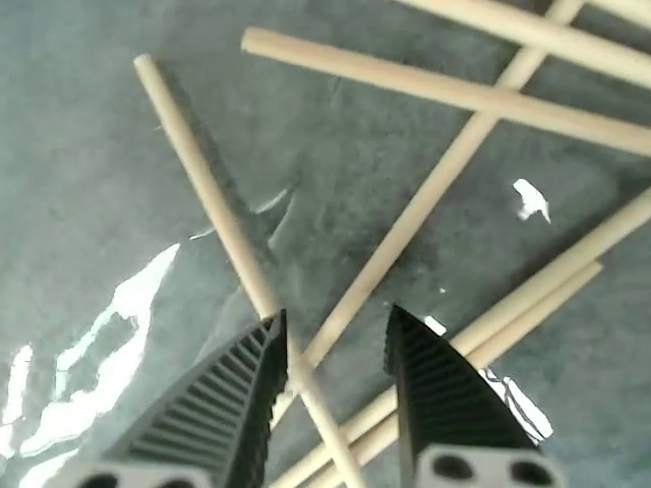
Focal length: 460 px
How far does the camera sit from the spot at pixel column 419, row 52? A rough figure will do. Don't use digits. twelve centimetres
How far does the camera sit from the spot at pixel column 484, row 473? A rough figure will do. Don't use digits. seven centimetres
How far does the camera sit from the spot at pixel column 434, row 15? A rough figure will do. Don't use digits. eleven centimetres
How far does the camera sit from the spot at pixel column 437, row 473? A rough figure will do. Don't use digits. seven centimetres
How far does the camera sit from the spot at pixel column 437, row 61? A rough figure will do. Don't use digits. twelve centimetres
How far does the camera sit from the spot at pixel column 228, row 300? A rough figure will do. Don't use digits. fifteen centimetres
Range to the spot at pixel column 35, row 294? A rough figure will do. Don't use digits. sixteen centimetres
